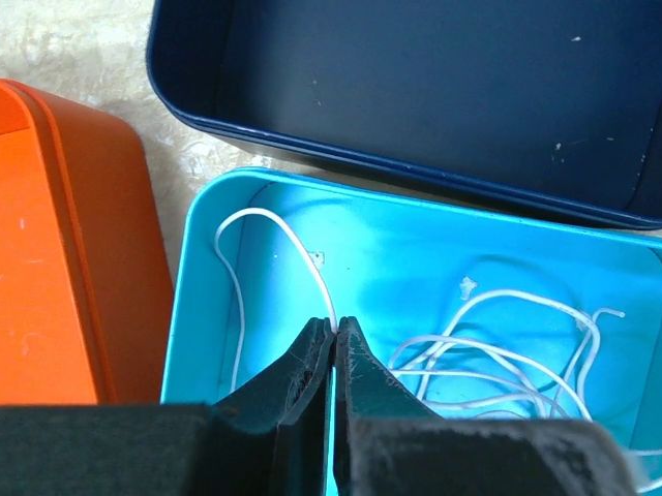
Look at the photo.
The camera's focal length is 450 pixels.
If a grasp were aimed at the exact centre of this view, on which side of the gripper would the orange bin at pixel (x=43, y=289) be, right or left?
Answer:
Left.
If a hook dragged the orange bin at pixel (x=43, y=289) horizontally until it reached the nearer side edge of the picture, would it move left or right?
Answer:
Left.
